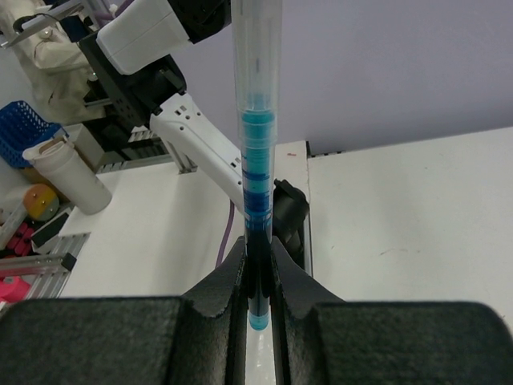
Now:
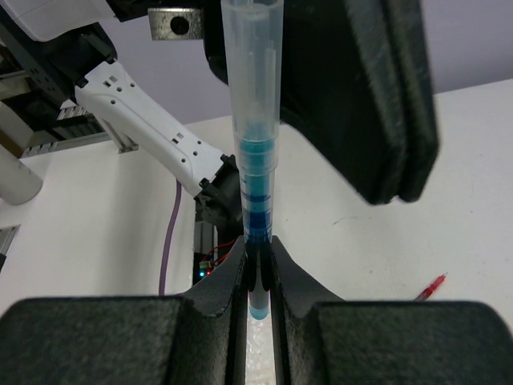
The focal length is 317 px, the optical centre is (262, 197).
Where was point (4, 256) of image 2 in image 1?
[75, 259]
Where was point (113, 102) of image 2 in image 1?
[182, 128]
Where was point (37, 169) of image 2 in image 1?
[108, 184]
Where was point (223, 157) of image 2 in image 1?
[275, 182]
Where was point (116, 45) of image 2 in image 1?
[187, 78]
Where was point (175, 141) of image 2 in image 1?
[233, 165]
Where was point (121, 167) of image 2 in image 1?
[180, 186]
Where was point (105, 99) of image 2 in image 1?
[175, 126]
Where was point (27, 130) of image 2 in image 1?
[99, 150]
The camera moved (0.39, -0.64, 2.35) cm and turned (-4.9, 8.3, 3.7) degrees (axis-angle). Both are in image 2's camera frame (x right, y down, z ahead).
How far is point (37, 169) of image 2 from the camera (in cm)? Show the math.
Same point in image 1: (108, 184)
Lens distortion: small
Without the rotation = (108, 184) rotated by (4.9, -8.3, -3.7) degrees = (44, 167)
Shift in x = 44 - 37 = 7 px, too small to triangulate
Depth ≈ 73.2 cm
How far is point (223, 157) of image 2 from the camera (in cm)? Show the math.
Same point in image 1: (275, 182)
Lens distortion: small
Without the rotation = (275, 182) rotated by (4.9, -8.3, -3.7) degrees = (227, 155)
Shift in x = 227 - 223 = 4 px, too small to triangulate
Depth ≈ 42.6 cm
